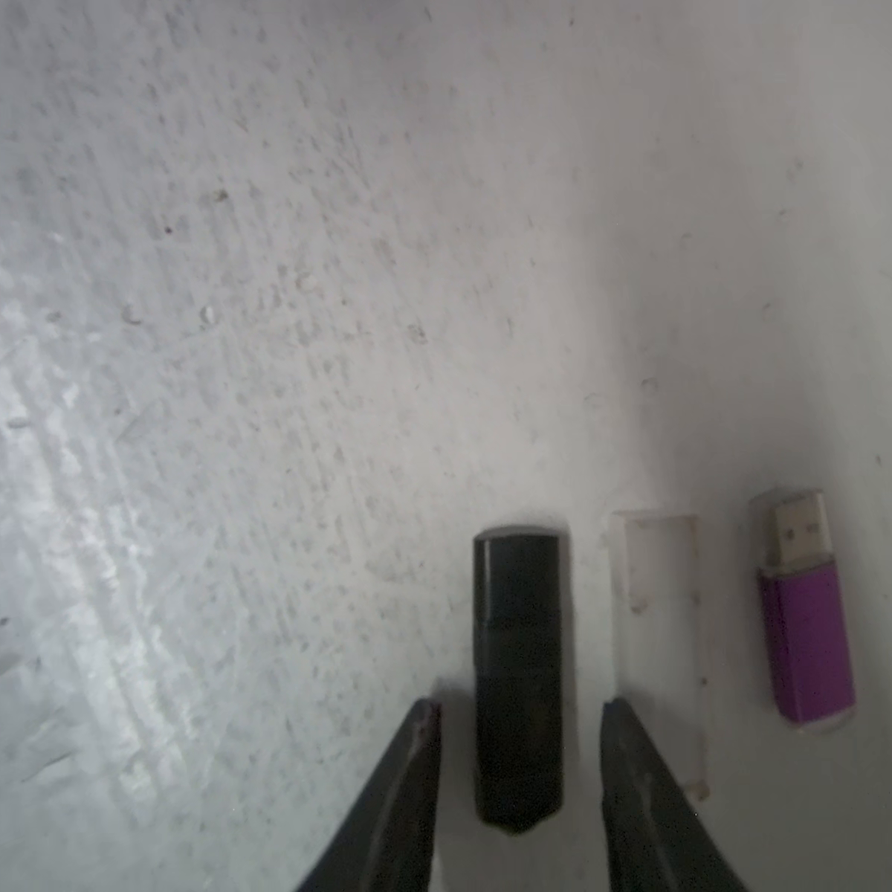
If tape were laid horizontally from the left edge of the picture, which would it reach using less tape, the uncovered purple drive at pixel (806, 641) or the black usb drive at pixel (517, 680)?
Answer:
the black usb drive
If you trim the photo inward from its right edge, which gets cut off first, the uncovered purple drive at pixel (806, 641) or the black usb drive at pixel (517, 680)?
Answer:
the uncovered purple drive
